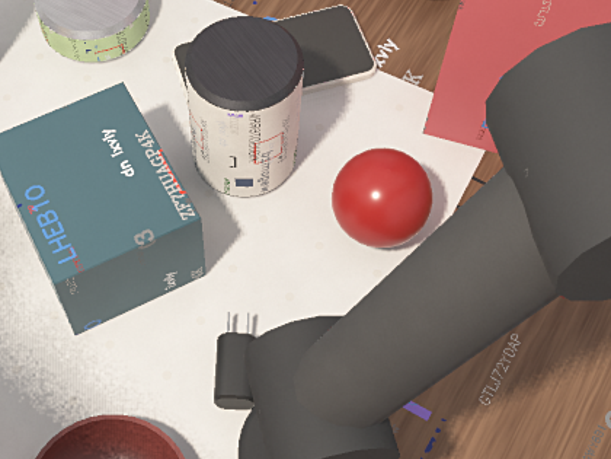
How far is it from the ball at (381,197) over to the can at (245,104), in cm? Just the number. 10.5
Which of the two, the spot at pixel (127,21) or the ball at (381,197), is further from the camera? spot at pixel (127,21)
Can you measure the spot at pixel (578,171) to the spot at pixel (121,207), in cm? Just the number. 33.5
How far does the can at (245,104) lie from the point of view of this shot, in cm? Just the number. 58.1
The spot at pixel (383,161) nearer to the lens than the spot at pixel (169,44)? Yep
